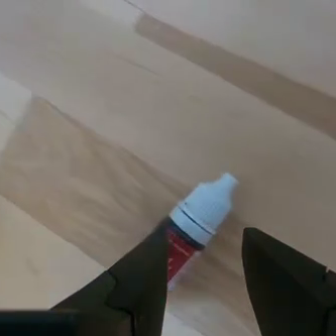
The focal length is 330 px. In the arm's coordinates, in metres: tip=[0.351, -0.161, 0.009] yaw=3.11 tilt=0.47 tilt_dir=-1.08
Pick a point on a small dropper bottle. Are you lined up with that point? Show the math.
Small dropper bottle: pixel (195, 222)
Spot straight below the gripper: (213, 238)
Gap right in the image ≈ -0.005 m
Gap up in the image ≈ 0.006 m
Image right, in the arm's axes = (cos(yaw), sin(yaw)) = (cos(3.11), sin(3.11)) = (-1.000, 0.032)
Image up, in the arm's axes = (-sin(yaw), cos(yaw)) = (-0.032, -1.000)
Move = gap right × image right + gap up × image up = -0.005 × (-1.000, 0.032) + 0.006 × (-0.032, -1.000) = (0.005, -0.006) m
Target = tip + move = (0.351, -0.161) + (0.005, -0.006) = (0.356, -0.167) m
Length of the move = √(0.005² + (-0.006)²) = 0.008 m
Lined up (within 0.02 m)? 0.008 < 0.02, so yes
